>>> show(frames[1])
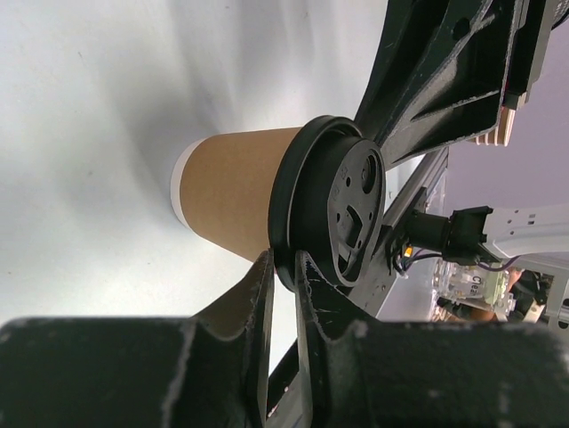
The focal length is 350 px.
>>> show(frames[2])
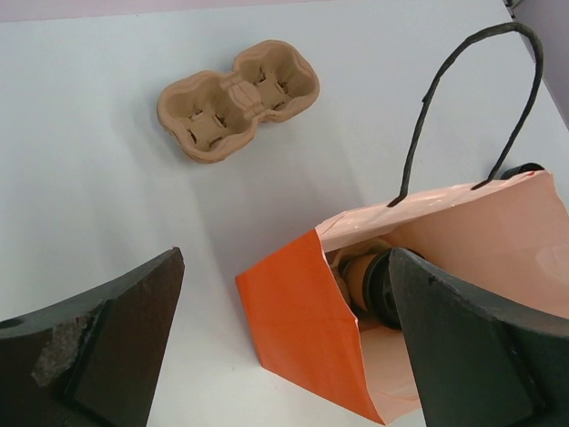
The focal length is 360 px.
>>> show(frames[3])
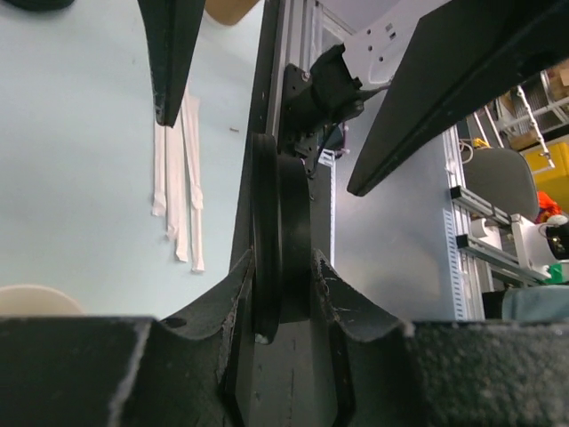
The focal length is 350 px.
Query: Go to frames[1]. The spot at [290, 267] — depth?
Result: 144 millimetres.
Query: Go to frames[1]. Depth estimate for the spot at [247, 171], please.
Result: 154 millimetres.
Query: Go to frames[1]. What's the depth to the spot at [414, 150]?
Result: 199 millimetres.
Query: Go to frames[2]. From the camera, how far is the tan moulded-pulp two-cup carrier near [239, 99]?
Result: 439 millimetres.
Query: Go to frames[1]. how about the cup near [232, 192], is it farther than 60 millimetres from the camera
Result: Yes.
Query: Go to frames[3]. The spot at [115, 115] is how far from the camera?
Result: 386 millimetres.
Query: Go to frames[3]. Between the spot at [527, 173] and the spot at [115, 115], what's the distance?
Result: 1363 millimetres.
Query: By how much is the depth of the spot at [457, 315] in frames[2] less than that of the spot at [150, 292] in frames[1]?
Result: 109 millimetres.
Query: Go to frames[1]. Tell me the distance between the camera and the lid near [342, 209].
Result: 151 millimetres.
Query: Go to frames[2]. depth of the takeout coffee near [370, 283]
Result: 376 millimetres.
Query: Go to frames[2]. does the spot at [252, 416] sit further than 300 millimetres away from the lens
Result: Yes.
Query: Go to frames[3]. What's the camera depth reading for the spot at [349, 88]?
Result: 438 millimetres.
